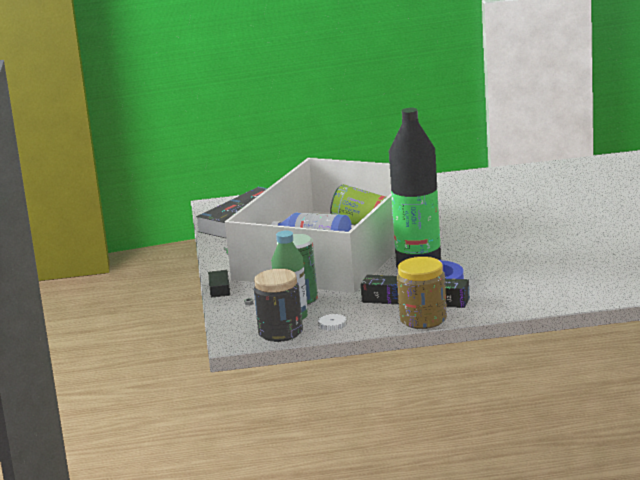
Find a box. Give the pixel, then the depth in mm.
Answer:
(219,283), 2910 mm

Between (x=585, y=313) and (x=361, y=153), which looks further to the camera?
(x=361, y=153)

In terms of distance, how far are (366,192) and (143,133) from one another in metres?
2.493

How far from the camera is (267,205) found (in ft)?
10.137

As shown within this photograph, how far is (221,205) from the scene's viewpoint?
3.275 m

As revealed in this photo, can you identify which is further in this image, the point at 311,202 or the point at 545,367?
the point at 545,367

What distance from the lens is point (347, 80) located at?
219.39 inches

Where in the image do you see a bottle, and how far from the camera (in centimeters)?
(414, 191), 287.9 centimeters

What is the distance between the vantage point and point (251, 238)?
9.604 feet

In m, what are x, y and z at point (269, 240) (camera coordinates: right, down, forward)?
(-0.095, 0.001, 2.912)

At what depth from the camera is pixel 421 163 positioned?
286.2cm

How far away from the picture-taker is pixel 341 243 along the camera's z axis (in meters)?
2.848

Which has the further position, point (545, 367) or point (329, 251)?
point (545, 367)

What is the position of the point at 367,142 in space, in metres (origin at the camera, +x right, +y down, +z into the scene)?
(0.175, -0.358, 5.674)

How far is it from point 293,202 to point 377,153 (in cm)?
252.5

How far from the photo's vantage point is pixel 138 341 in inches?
190.47

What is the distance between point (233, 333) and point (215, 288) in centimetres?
17.4

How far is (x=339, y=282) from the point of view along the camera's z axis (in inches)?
113.44

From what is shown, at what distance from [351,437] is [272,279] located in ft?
5.093
